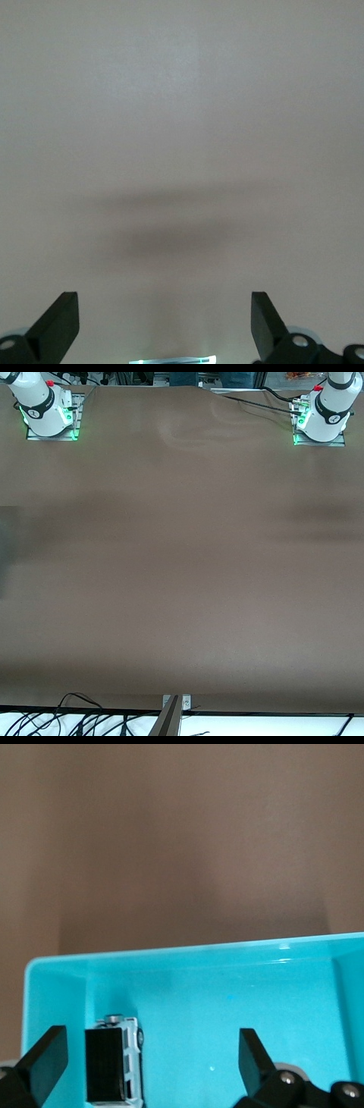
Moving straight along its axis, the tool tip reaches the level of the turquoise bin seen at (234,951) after 10.2 cm.
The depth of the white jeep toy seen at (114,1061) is 29.7 cm.
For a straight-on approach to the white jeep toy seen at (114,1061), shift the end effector 5.0 cm to the left and 9.2 cm down.
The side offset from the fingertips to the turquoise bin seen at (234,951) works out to 6.5 cm to the right.
